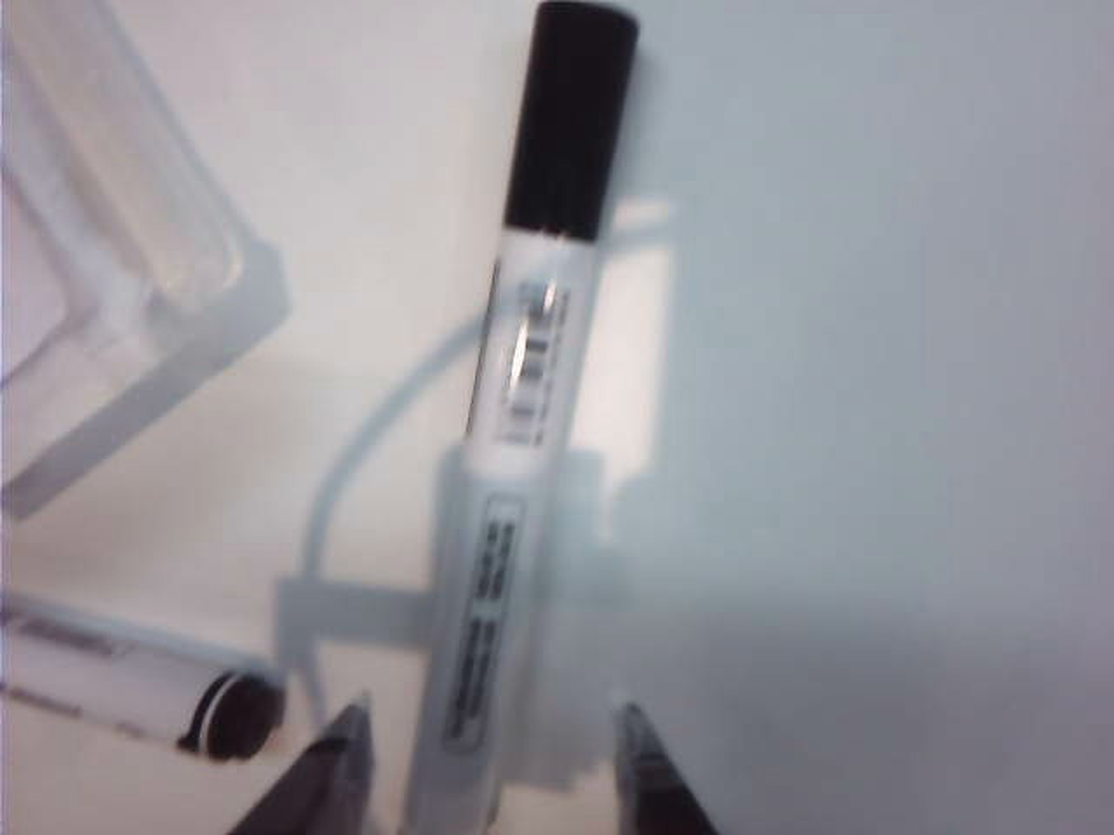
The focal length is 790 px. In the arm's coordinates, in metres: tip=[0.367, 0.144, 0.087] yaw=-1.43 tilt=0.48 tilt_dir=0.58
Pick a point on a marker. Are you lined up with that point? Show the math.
Marker: at (67, 668)
Spot straight below the gripper: (575, 597)
Offset right in the picture ≈ -0.096 m
Offset up in the picture ≈ -0.020 m
Picture right, in the arm's axes = (cos(yaw), sin(yaw)) = (cos(-1.43), sin(-1.43)) = (0.140, -0.990)
Picture up, in the arm's axes = (-sin(yaw), cos(yaw)) = (0.990, 0.140)
Move = offset right * picture right + offset up * picture up = -0.096 * (0.140, -0.990) + (-0.020) * (0.990, 0.140) = (-0.033, 0.092) m
Target = tip + move = (0.367, 0.144) + (-0.033, 0.092) = (0.334, 0.236) m
Distance to move = sqrt((-0.033)^2 + 0.092^2) = 0.098 m
Lined up (within 0.02 m)? 0.098 >= 0.02, so no
